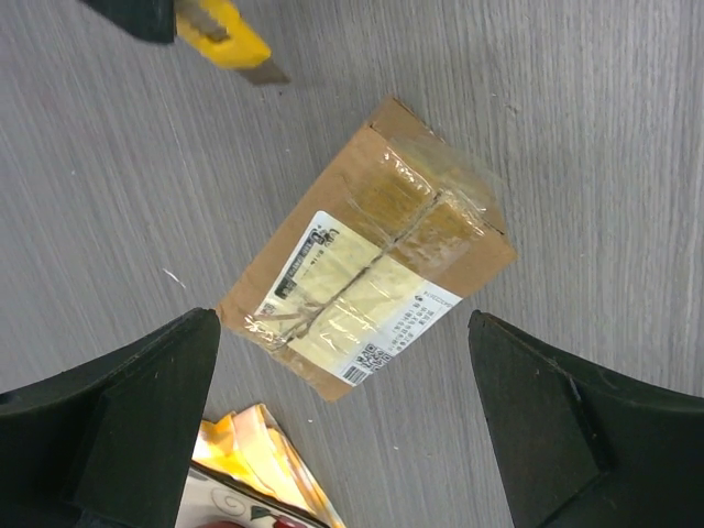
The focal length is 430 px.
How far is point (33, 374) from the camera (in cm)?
44.8
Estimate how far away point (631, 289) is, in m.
0.244
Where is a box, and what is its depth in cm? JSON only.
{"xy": [394, 235], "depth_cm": 17.5}
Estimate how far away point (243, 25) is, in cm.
16.0
